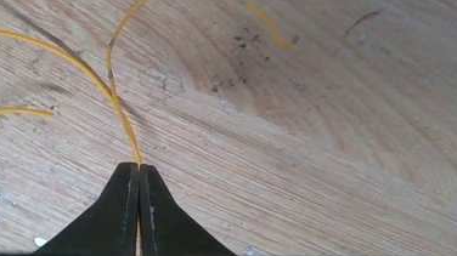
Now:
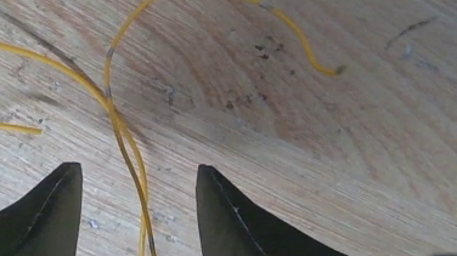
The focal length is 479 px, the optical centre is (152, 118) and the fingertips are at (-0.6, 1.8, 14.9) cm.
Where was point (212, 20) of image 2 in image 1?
[197, 15]
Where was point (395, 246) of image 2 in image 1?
[367, 213]
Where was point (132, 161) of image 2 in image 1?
[131, 141]
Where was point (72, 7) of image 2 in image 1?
[79, 8]
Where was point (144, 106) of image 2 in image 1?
[141, 91]
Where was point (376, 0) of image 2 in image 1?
out of view
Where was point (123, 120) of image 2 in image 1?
[124, 105]
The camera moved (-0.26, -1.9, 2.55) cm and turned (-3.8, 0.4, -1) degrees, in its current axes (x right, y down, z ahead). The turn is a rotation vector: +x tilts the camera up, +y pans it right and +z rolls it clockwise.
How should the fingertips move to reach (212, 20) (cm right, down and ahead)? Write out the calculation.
In image 1: (197, 15)
Lens distortion: small
Without the rotation = (197, 15) rotated by (3.8, -0.4, 1) degrees = (196, -18)
Parallax in y = -18 - 20 = -38 px
Pixels from centre = -18 - 118 = -136 px
Depth = (focal length * move down - pixels from centre * move ahead) / parallax = (479 * (-1.9) - (-136) * 2.55) / (-38) = (-910.1 - (-346.8)) / (-38) = -563.3 / (-38) = 14.8 cm
Right of the camera = (x - centre x) * depth / focal length = (212 - 152) * 14.8 / 479 = 1.9 cm
Down from the camera = (y - centre y) * depth / focal length = (20 - 118) * 14.8 / 479 = -3.0 cm
Offset = (right, down, depth) - fingertips = (1.9, -3.0, 14.8) - (-0.6, 1.8, 14.9) = (2.5, -4.8, -0.1) cm
Between the fingers? no
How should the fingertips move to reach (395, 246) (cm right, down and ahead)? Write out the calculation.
In image 1: (367, 213)
Lens distortion: small
Without the rotation = (367, 213) rotated by (3.8, -0.4, 1) degrees = (359, 184)
Parallax in y = 184 - 246 = -62 px
Pixels from centre = 184 - 118 = 66 px
Depth = (focal length * move down - pixels from centre * move ahead) / parallax = (479 * (-1.9) - 66 * 2.55) / (-62) = (-910.1 - 168.3) / (-62) = -1078.4 / (-62) = 17.4 cm
Right of the camera = (x - centre x) * depth / focal length = (395 - 152) * 17.4 / 479 = 8.8 cm
Down from the camera = (y - centre y) * depth / focal length = (246 - 118) * 17.4 / 479 = 4.6 cm
Offset = (right, down, depth) - fingertips = (8.8, 4.6, 17.4) - (-0.6, 1.8, 14.9) = (9.4, 2.8, 2.5) cm
Between the fingers? no
